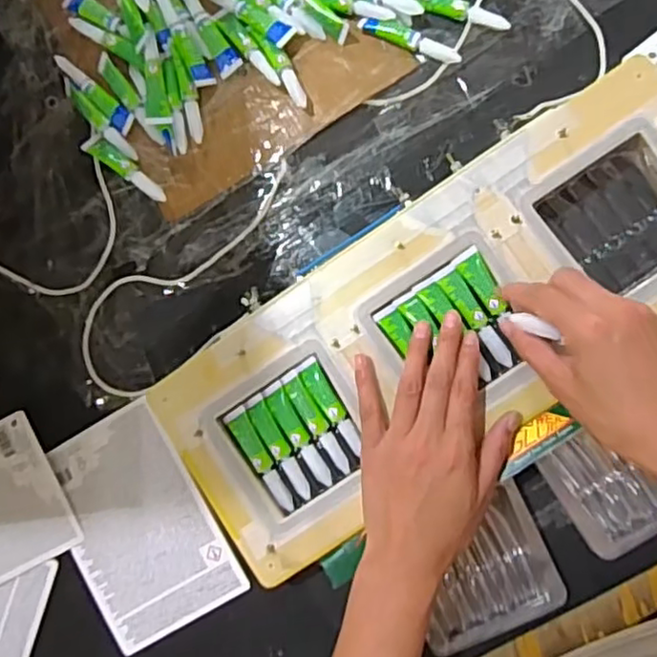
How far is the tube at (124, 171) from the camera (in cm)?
52.2
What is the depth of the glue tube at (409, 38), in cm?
49.8
